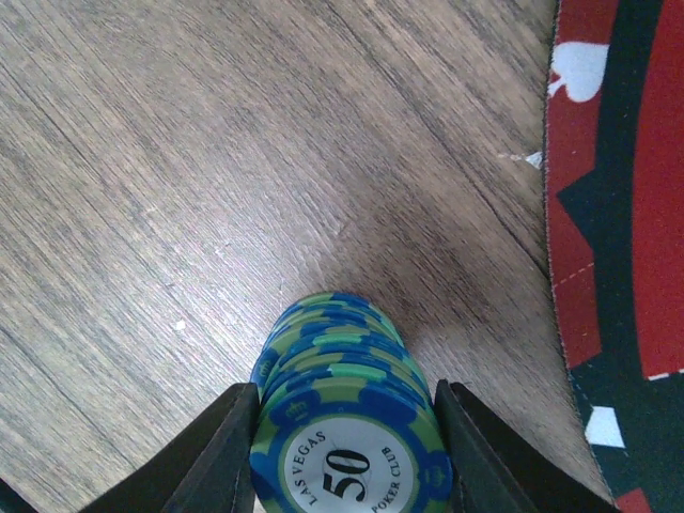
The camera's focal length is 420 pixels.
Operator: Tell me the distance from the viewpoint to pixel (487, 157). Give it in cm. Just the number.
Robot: 10.6
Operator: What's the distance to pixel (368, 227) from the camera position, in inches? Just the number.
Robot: 4.4
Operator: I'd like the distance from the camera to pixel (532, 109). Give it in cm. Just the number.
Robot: 10.3
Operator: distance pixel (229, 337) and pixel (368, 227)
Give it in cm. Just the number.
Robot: 5.3
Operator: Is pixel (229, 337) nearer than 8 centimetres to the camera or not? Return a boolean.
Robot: false
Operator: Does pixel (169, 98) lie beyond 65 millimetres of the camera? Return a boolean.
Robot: true
